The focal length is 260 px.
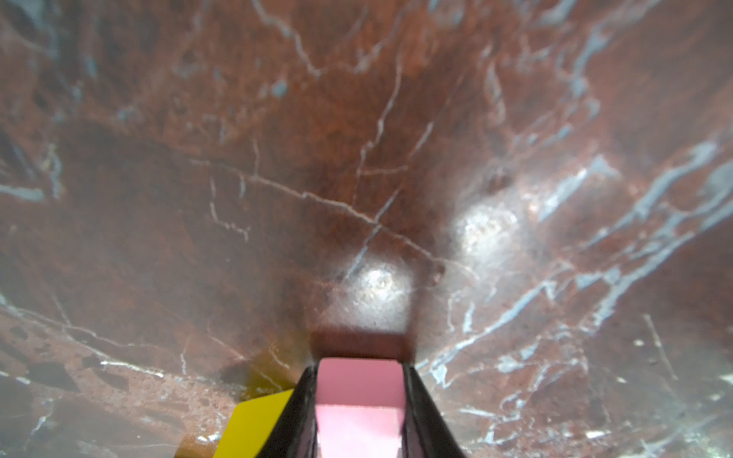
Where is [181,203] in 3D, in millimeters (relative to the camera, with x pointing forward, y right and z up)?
(70, -49, 7)

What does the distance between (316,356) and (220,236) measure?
0.05 m

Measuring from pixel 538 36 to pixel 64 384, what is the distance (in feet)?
0.78

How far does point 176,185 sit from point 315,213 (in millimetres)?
37

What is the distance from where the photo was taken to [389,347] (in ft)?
0.29

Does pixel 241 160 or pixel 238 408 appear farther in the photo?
pixel 238 408

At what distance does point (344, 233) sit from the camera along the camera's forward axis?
0.225 feet

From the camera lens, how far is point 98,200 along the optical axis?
0.07 m

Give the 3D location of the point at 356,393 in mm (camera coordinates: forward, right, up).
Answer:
(84, -1, -50)

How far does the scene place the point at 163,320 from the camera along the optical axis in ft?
0.32

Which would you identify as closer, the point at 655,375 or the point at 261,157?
the point at 261,157

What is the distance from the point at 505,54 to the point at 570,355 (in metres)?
0.09

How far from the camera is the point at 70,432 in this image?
0.568 ft

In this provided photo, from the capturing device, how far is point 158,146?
0.205ft

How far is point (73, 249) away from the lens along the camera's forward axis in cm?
8.3

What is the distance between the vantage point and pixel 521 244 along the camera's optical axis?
0.213 ft

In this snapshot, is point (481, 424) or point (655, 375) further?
point (481, 424)

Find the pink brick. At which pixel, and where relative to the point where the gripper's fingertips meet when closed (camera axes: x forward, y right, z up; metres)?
(359, 400), offset (-0.013, -0.001, -0.001)
